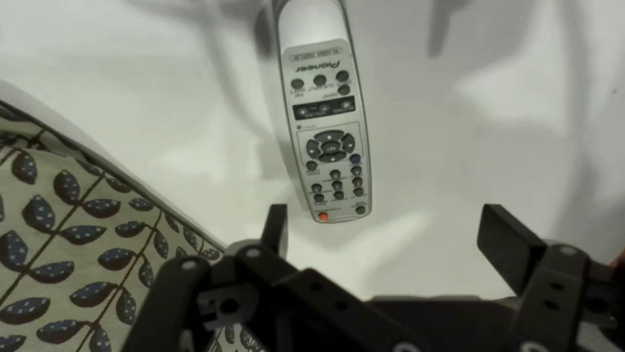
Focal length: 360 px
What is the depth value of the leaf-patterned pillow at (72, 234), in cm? ~19.8cm
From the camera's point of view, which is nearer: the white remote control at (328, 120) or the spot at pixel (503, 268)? the spot at pixel (503, 268)
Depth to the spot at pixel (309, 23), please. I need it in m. ~0.179m
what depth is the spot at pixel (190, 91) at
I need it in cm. ~21.0cm
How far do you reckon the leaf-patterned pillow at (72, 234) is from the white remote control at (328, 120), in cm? ~15.7cm
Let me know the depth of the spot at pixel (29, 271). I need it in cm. ~18.2cm
